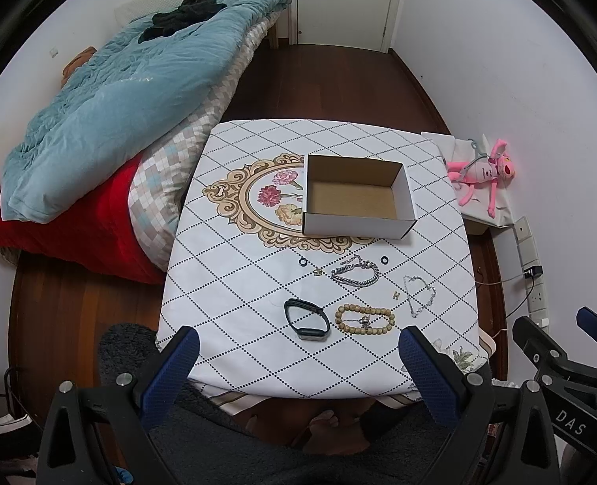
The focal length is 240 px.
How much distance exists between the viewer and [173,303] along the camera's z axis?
1.169 ft

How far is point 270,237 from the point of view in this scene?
0.409 meters

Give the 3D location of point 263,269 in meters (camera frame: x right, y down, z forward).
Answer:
(-0.057, 0.043, 0.386)

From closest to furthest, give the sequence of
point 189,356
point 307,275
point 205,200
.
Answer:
point 189,356, point 307,275, point 205,200

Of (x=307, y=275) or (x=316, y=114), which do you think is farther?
(x=316, y=114)

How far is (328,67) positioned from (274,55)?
1.668 ft

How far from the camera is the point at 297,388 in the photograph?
1.012 feet

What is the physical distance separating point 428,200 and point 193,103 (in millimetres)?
608

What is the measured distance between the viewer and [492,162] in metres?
0.687

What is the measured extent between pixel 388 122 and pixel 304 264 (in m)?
1.214

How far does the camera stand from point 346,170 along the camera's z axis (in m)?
0.422

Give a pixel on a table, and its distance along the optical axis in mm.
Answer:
(237, 305), 360 mm

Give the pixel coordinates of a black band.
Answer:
(306, 324)

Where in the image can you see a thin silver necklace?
(419,296)

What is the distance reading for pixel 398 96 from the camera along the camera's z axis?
1.346 m

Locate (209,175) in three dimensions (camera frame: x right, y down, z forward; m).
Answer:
(-0.184, -0.141, 0.466)

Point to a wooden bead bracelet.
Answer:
[365, 320]

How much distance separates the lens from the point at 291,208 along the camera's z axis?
0.432 m

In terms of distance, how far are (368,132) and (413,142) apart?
0.118m

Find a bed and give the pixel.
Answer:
(98, 127)

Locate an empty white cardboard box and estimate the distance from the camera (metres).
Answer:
(357, 194), 0.443 metres

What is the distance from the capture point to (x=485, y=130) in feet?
2.537

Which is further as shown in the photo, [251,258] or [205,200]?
[205,200]
